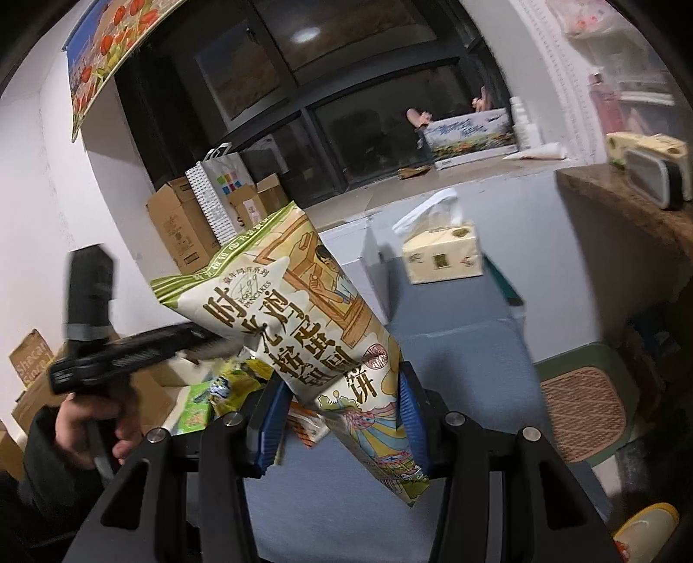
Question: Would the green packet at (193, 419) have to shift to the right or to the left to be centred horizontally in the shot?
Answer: Right

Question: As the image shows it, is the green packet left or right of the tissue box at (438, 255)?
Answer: Left

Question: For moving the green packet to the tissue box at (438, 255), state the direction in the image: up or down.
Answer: Up

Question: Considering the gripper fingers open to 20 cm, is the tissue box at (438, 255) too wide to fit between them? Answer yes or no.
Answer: No

